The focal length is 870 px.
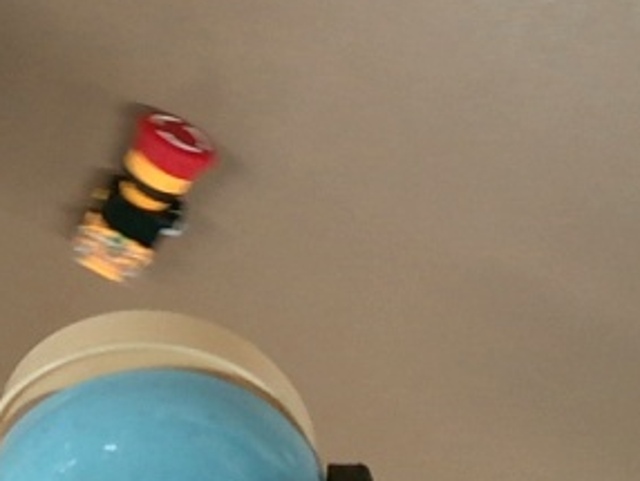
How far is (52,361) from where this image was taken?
0.139 meters

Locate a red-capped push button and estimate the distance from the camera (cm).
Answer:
[139,195], 38.6 cm

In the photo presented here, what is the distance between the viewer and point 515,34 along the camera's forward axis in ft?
1.313

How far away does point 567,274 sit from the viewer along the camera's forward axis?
45.2 centimetres

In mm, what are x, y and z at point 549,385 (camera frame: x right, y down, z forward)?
(119, 76, 478)

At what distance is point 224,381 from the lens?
0.138 metres

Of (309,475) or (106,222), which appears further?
(106,222)

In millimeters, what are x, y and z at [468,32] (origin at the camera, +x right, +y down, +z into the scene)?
(66, -95, 397)

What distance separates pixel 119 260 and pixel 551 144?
0.691ft

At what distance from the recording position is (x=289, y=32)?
1.276 ft

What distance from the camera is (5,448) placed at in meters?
0.130

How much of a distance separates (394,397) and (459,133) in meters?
0.147

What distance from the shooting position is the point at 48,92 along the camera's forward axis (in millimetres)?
388

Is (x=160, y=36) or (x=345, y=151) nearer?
(x=160, y=36)

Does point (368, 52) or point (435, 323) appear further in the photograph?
point (435, 323)

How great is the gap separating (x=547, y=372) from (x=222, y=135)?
213mm

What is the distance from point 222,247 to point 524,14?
7.00 inches

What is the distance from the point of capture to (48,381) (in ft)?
0.454
